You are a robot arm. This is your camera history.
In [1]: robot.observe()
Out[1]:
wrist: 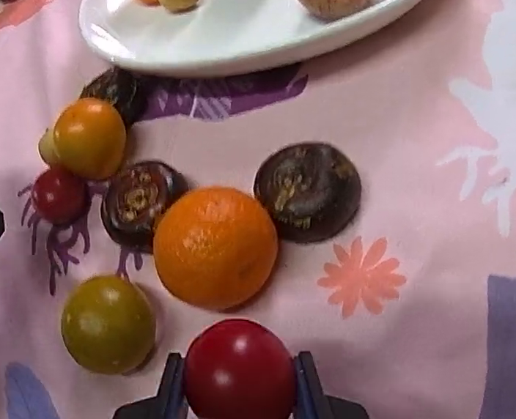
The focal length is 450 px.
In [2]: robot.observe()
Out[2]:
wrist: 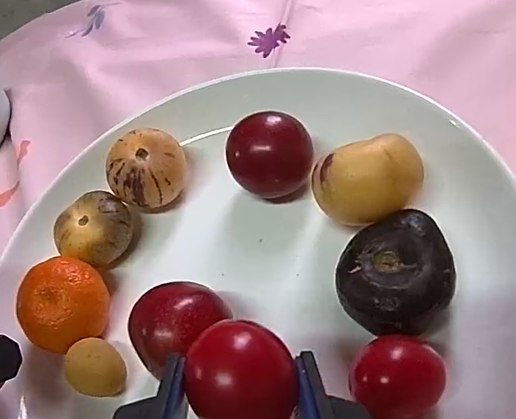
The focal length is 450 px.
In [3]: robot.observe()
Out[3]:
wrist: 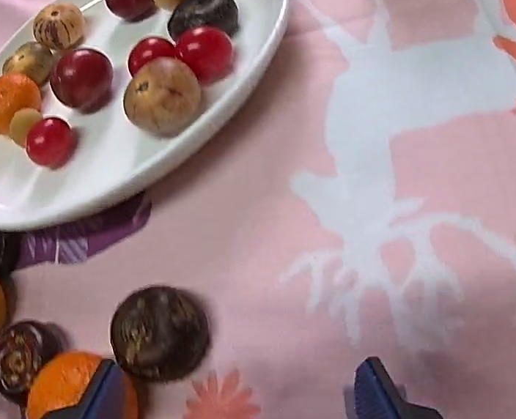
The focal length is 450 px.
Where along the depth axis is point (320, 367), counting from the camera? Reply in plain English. The depth of point (320, 367) is 16.6 centimetres.
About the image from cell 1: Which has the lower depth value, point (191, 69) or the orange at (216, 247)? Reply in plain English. Of the two, point (191, 69) and the orange at (216, 247), the one nearest the camera is the orange at (216, 247).
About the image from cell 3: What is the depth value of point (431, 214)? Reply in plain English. Point (431, 214) lies at roughly 17.9 centimetres from the camera.
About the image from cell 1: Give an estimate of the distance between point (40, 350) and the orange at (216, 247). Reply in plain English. Measured point to point, point (40, 350) and the orange at (216, 247) are 12.0 centimetres apart.
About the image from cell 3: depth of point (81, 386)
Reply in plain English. The estimated depth of point (81, 386) from the camera is 15.0 centimetres.
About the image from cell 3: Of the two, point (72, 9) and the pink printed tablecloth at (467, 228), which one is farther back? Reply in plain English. Checking point (72, 9) against the pink printed tablecloth at (467, 228), the farther from the camera turns out to be point (72, 9).
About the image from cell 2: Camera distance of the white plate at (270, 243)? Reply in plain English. As far as I can tell, the white plate at (270, 243) is 20.8 centimetres from the camera.
